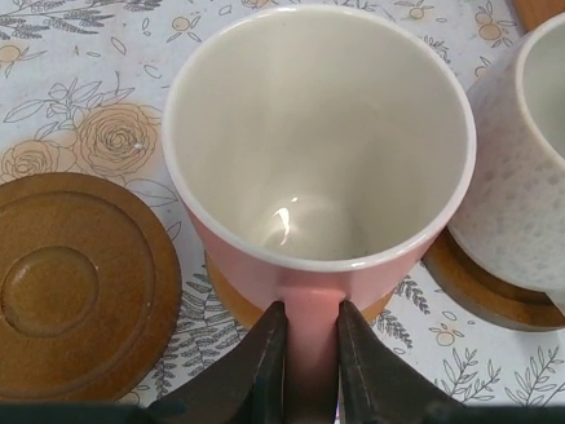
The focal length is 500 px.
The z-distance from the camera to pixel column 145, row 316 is 21 cm.
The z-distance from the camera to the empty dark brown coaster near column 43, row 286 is 22 cm.
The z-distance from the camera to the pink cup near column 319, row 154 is 20 cm.
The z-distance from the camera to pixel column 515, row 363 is 21 cm.
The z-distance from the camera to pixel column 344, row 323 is 12 cm.
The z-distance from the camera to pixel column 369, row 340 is 11 cm.
